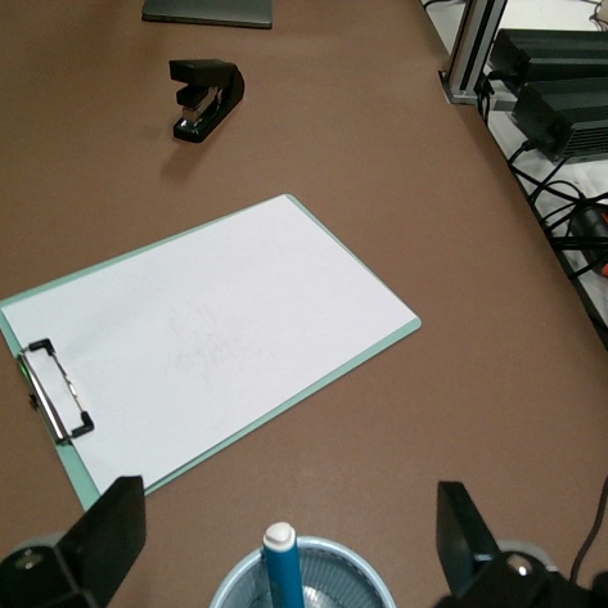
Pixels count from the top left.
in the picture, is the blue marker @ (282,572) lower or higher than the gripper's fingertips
Lower
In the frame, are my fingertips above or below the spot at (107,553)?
Above
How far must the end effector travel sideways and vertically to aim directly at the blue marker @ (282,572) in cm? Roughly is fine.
Left 1 cm; down 7 cm
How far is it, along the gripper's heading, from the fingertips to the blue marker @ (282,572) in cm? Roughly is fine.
5 cm
